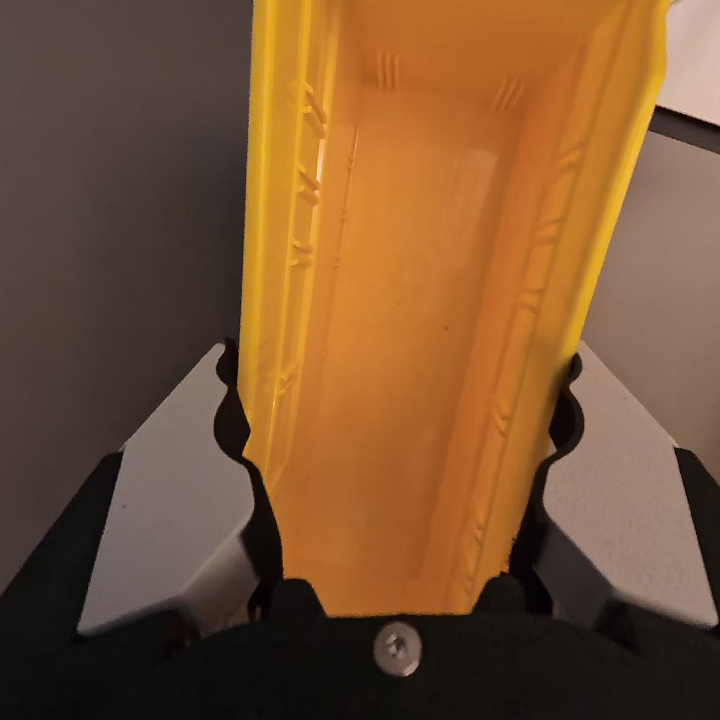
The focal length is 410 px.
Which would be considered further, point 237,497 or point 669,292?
point 669,292

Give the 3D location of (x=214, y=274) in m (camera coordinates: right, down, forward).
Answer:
(-0.092, -0.055, 0.278)

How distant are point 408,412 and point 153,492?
157 mm

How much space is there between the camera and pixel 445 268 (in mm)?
200

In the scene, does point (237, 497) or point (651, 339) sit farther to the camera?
point (651, 339)

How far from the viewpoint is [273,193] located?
0.124m

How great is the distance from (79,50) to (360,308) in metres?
0.229

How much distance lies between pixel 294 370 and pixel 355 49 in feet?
0.429

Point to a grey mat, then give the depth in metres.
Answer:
[51,196], 0.278 metres

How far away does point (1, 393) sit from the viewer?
30.7cm

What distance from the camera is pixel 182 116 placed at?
0.856 feet

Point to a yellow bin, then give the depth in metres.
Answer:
(449, 217), 0.193 metres

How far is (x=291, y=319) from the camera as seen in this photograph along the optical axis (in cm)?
15.3

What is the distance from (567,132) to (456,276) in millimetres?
79

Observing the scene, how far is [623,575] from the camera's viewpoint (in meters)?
0.057

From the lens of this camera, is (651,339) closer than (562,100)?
No

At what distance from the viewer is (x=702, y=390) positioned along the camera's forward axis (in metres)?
0.261

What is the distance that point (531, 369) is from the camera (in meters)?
0.133

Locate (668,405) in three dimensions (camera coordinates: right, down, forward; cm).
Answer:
(22.0, 3.2, 26.5)
